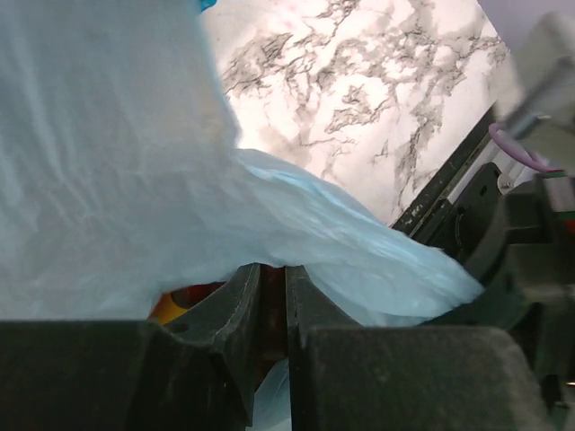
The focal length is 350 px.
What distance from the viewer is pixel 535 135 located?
0.09m

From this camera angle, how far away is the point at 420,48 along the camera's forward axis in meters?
0.41

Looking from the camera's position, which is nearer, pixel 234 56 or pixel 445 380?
pixel 445 380

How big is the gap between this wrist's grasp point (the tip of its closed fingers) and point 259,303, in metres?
0.03

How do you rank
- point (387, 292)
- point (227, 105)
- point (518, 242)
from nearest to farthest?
point (518, 242) → point (387, 292) → point (227, 105)

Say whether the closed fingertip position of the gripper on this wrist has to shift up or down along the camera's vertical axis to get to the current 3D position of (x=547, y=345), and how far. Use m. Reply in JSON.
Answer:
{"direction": "down", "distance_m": 0.022}

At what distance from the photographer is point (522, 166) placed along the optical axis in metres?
0.46

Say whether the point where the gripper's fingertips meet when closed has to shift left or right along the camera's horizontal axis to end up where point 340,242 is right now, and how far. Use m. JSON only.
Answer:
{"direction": "right", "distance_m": 0.027}

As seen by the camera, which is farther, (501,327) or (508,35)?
(508,35)

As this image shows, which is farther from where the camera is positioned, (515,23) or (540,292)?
(515,23)

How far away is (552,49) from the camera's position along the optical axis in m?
0.09

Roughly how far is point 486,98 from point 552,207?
39.6 cm

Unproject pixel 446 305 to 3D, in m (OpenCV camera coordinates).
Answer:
(0.068, 0.037, 0.152)

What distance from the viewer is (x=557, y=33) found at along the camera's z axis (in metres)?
0.09

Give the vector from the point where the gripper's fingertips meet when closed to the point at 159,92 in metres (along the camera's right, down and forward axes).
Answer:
(-0.087, -0.111, 0.102)

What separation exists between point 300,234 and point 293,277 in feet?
0.10

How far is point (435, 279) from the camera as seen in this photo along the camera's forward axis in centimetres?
14.6

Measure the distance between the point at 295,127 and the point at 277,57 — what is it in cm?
6.8

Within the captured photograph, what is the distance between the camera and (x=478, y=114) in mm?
436

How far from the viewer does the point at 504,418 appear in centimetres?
2.9

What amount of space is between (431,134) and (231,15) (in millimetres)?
244

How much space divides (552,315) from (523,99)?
2.50 inches

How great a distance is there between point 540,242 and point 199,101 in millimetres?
239

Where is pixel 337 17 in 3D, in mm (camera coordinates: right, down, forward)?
(49, -211, 363)

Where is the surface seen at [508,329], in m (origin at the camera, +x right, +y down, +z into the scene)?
(0.074, 0.037, 0.117)

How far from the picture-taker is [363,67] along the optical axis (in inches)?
14.48

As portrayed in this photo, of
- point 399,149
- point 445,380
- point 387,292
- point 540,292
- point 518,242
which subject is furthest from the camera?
point 399,149
